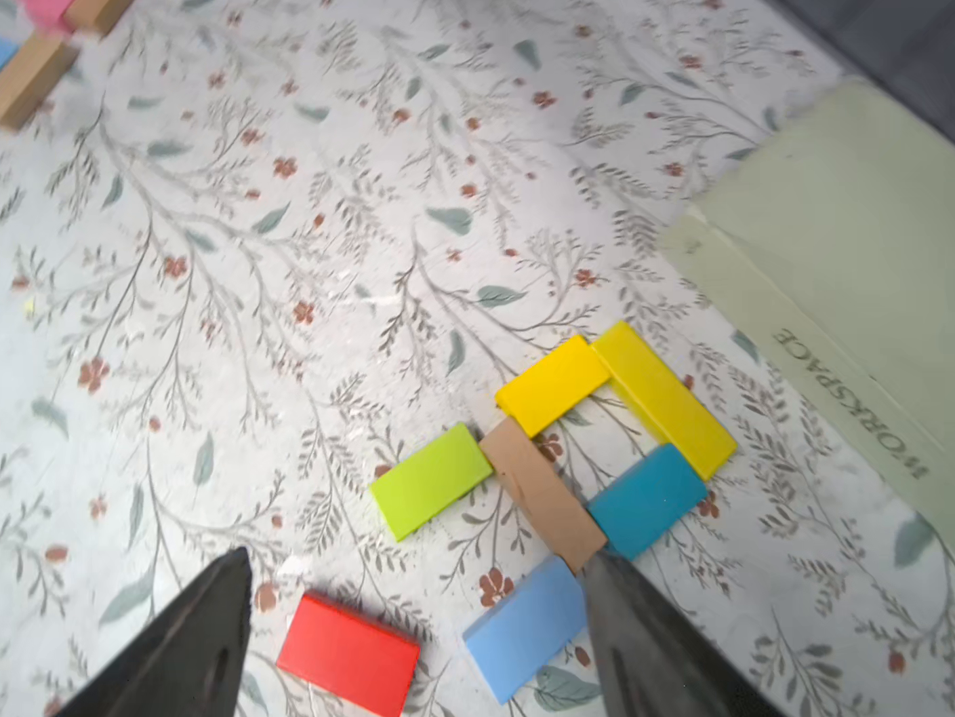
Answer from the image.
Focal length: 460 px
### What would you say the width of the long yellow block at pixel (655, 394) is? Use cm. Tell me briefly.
It's about 3.3 centimetres across.

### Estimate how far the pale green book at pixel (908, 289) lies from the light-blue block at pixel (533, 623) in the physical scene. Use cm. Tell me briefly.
approx 28.0 centimetres

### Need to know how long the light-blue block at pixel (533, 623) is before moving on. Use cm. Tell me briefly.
Around 6.0 centimetres, longest side.

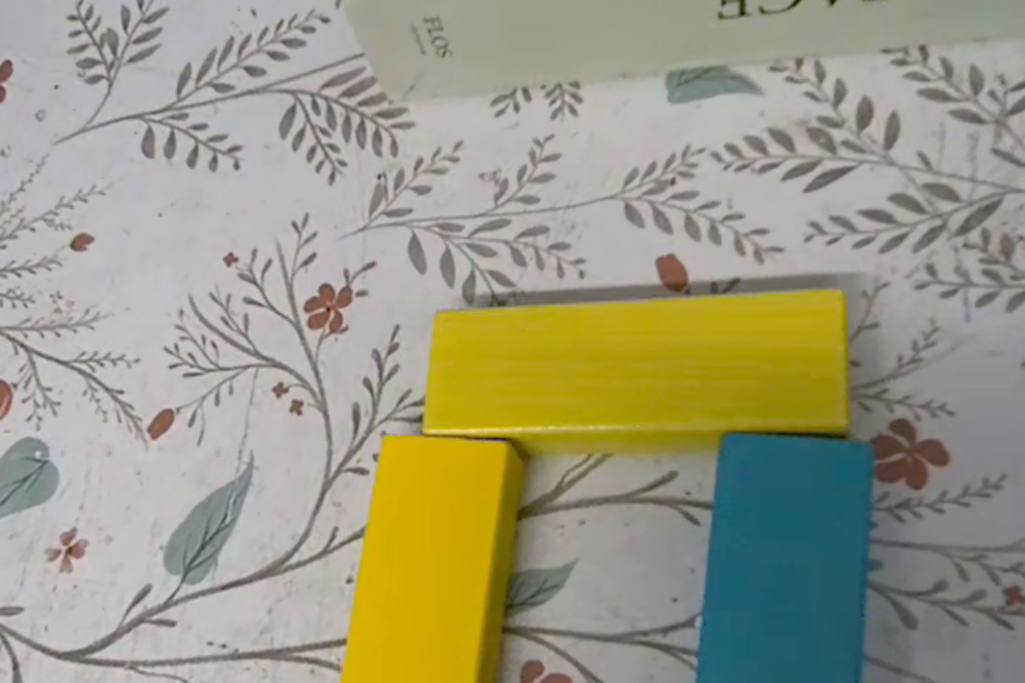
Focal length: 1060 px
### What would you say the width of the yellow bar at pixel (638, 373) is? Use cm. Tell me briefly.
It's about 3.1 centimetres across.

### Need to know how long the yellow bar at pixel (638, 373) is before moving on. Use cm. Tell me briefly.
Around 8.9 centimetres, longest side.

